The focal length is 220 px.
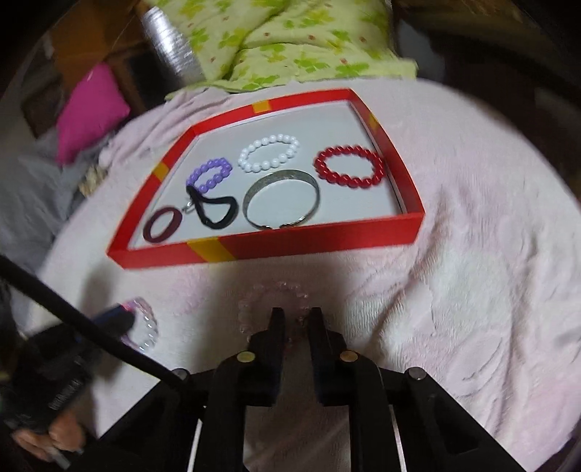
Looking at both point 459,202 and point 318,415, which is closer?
point 318,415

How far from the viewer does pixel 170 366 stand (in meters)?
0.12

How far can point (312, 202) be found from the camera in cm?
16.9

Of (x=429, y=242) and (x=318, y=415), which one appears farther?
(x=429, y=242)

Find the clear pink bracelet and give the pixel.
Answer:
(272, 301)

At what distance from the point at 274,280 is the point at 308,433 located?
9.6 cm

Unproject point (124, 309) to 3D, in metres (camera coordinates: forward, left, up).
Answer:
(0.145, 0.145, -0.046)

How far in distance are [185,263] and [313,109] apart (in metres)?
0.27

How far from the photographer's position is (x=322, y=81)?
421mm

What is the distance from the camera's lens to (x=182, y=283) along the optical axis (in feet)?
0.52

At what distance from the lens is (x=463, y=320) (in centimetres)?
10.1

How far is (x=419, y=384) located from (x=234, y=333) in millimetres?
107

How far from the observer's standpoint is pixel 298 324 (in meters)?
0.12

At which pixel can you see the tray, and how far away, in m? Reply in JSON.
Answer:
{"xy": [291, 247], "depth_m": 0.141}

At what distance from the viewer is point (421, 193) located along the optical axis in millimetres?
166

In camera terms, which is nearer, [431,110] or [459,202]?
[459,202]

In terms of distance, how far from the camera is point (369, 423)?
0.151 ft

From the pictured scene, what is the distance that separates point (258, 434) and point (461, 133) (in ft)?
1.26

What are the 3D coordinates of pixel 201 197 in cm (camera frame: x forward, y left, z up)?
(19.9, 9.1, 5.7)
